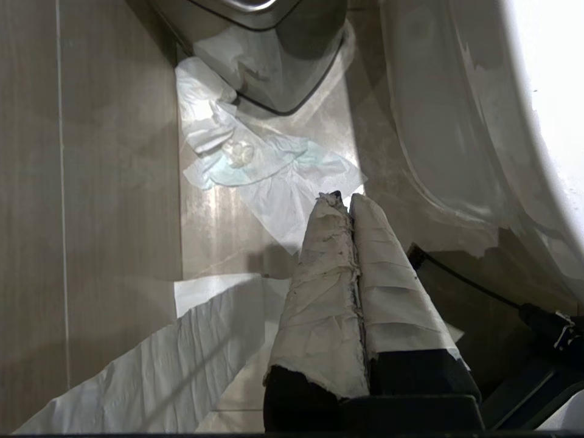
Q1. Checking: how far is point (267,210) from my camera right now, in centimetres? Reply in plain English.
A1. Point (267,210) has a depth from the camera of 61.7 cm.

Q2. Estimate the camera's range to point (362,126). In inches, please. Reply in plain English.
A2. The distance between the lens and point (362,126) is 24.5 in.

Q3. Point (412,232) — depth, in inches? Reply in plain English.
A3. Point (412,232) has a depth from the camera of 23.6 in.

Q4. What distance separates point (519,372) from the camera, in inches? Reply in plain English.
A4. In camera coordinates, point (519,372) has a depth of 16.3 in.

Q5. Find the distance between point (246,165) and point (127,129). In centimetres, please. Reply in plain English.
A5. The distance separating point (246,165) and point (127,129) is roughly 18.7 cm.

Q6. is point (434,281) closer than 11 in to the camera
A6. No.

